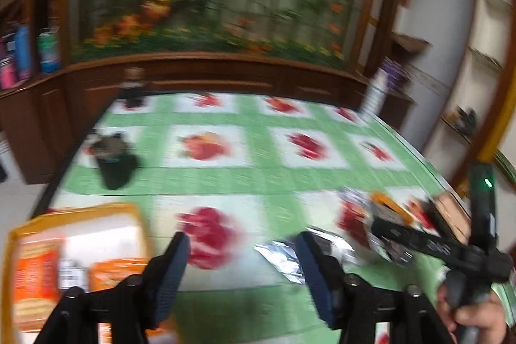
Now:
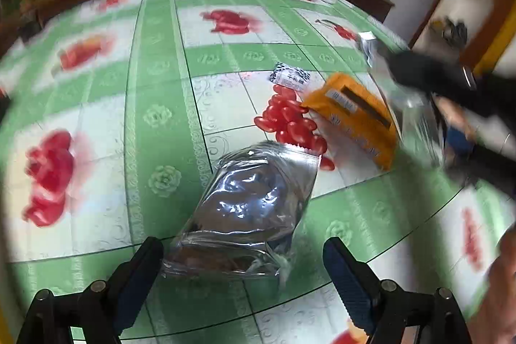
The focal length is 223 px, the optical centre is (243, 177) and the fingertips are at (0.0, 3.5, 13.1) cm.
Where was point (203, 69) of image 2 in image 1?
[301, 186]
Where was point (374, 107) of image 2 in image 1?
[398, 214]
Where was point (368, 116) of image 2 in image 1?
[396, 220]
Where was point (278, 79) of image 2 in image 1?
[345, 197]
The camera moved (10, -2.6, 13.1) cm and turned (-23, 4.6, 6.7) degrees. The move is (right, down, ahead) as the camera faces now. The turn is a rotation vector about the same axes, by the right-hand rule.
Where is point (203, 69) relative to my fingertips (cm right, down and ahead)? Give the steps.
Same point in image 1: (301, 186)
Lens distortion: too large to triangulate
Depth ≈ 19.8 cm
Right of the camera ≈ -3.9 cm
Down from the camera ≈ -10.6 cm
From the fingertips = (right, down, depth) - fingertips = (-3.9, -10.6, 19.8) - (0.0, 3.5, 13.1) = (-3.9, -14.1, 6.7) cm
Is that point where the fingertips would close? no
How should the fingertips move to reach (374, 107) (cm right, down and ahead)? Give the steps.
Same point in image 1: (398, 214)
Lens distortion: too large to triangulate
Depth ≈ 18.4 cm
Right of the camera ≈ 12.9 cm
Down from the camera ≈ -6.9 cm
From the fingertips = (right, down, depth) - fingertips = (12.9, -6.9, 18.4) - (0.0, 3.5, 13.1) = (12.9, -10.4, 5.3) cm
Is that point where the fingertips would close? no
